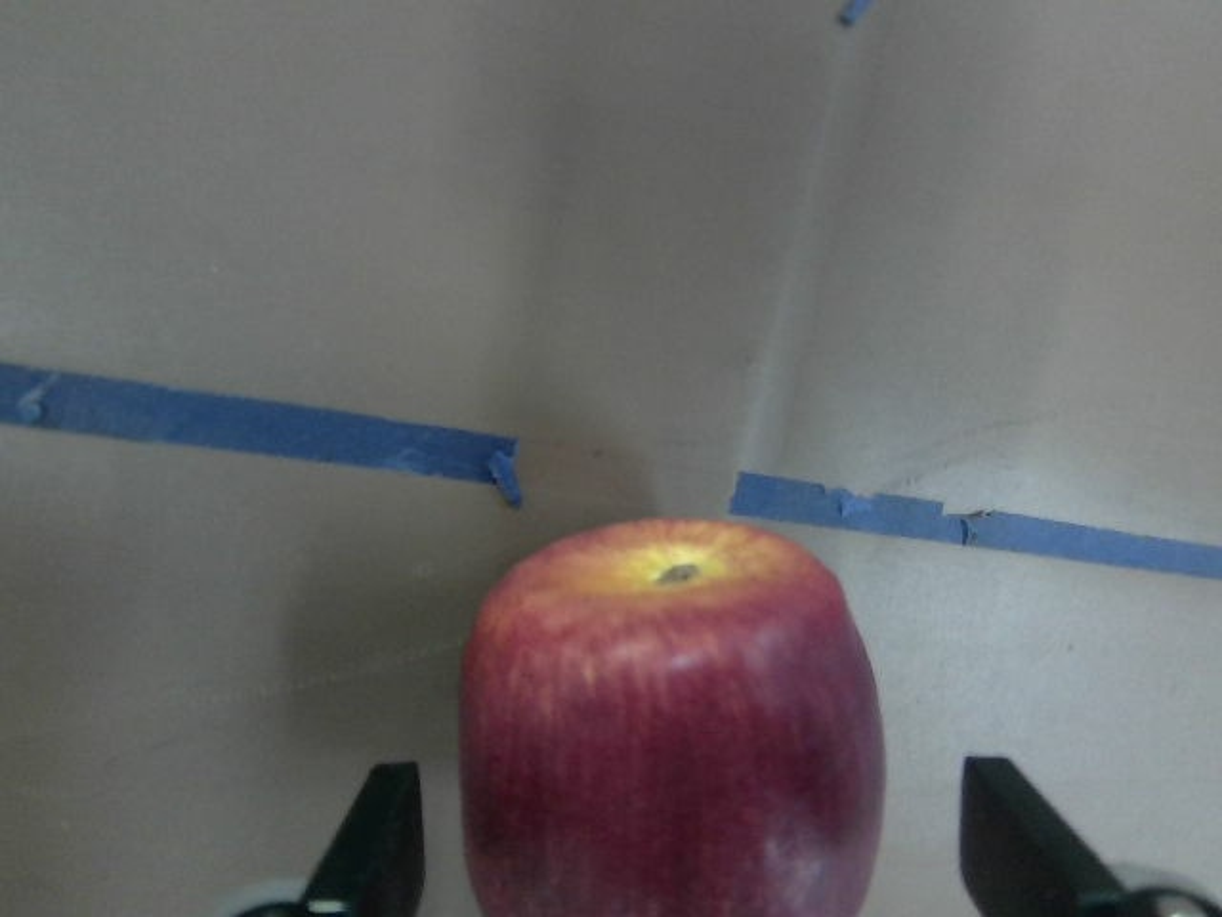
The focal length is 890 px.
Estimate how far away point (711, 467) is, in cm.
19.1
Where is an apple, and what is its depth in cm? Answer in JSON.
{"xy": [673, 749], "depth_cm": 13.1}
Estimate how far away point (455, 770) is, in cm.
18.8
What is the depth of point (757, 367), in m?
0.189
